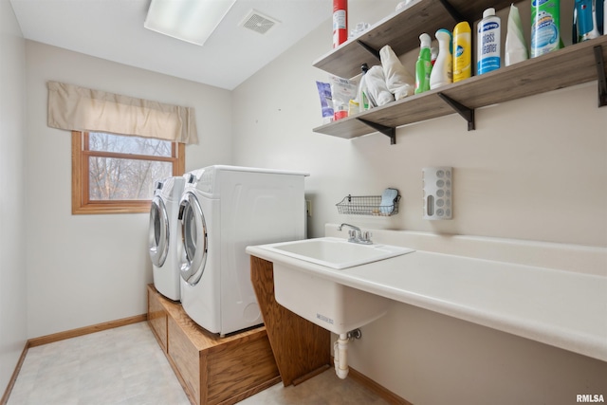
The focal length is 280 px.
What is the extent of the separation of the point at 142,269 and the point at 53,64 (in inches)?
81.0

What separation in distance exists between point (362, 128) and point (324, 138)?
1.65 ft

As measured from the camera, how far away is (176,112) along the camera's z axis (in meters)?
3.08

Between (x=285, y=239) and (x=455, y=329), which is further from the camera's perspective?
(x=285, y=239)

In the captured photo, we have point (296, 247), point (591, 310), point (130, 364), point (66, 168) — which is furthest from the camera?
point (66, 168)

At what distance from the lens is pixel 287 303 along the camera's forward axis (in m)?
1.47

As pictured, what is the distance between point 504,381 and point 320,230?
54.1 inches

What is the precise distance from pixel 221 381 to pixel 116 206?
206cm

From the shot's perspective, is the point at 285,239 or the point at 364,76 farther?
the point at 285,239

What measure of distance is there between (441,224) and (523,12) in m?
0.97

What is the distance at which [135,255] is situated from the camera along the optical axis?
286 cm

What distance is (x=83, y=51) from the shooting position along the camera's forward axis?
2592 mm

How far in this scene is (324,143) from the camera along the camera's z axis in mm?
2162

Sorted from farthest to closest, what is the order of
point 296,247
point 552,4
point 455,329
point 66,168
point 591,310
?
point 66,168, point 296,247, point 455,329, point 552,4, point 591,310

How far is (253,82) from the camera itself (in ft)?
10.1

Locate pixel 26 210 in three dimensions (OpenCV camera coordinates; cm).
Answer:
(-234, 6, 236)

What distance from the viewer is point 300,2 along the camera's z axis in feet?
6.41

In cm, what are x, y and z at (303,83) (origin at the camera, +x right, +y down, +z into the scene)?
(0, -100, 235)

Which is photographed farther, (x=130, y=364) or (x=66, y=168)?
(x=66, y=168)

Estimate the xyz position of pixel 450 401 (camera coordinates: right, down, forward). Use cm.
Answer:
(73, 98, 138)

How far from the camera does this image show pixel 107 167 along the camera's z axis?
2781mm

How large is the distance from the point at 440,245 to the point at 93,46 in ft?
10.5

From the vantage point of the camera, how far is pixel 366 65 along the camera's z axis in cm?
169
